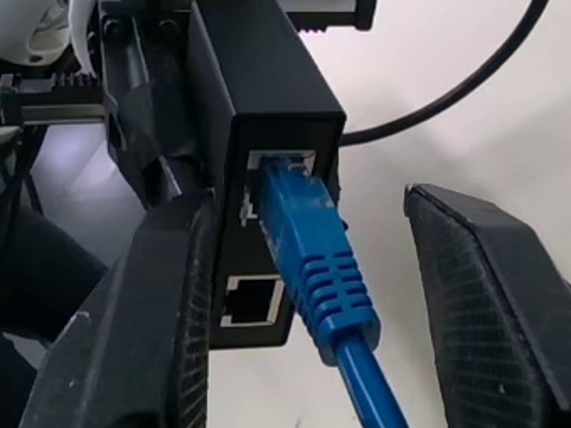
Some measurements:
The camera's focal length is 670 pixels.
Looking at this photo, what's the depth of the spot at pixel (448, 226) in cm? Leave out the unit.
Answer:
8.5
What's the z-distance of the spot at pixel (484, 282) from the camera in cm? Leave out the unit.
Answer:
7.4
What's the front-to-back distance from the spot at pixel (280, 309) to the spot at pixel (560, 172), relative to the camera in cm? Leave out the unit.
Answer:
14.3
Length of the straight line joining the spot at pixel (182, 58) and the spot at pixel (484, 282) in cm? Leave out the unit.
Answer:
9.2
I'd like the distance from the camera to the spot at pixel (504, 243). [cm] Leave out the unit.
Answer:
7.7
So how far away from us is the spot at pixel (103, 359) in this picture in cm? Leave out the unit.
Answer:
6.3
